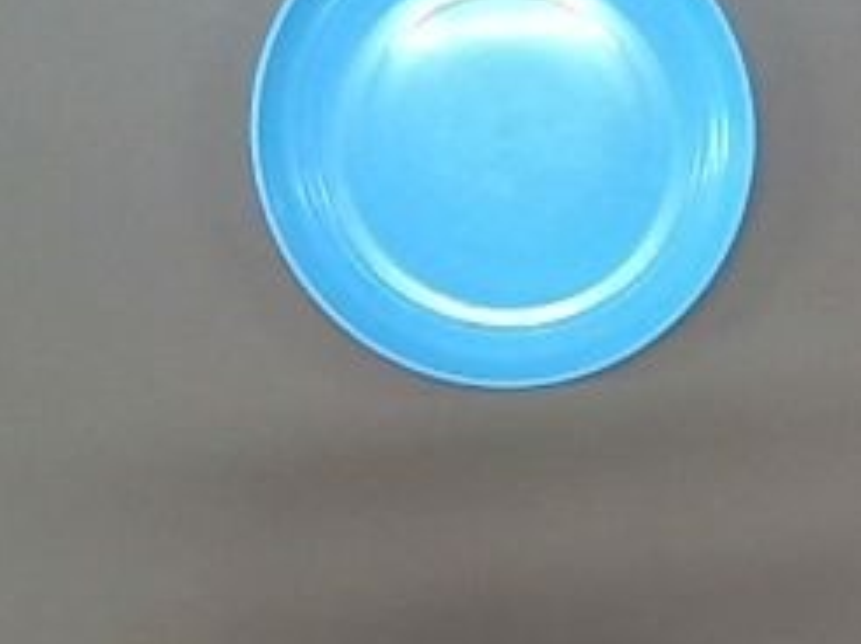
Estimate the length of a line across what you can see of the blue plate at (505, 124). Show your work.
Real size ≈ 19.6 cm
Edges: (253, 134), (754, 134)
Size in the image = 754 - 253 = 501 px
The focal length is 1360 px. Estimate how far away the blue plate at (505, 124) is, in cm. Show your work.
Depth = focal length · real size / size in the image = 1360 · 19.6 / 501 = 53.2 cm
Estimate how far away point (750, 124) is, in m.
0.54
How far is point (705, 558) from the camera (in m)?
0.59
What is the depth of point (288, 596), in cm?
58.8
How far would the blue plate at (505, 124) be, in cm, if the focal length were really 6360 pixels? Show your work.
Depth = focal length · real size / size in the image = 6360 · 19.6 / 501 = 248.8 cm
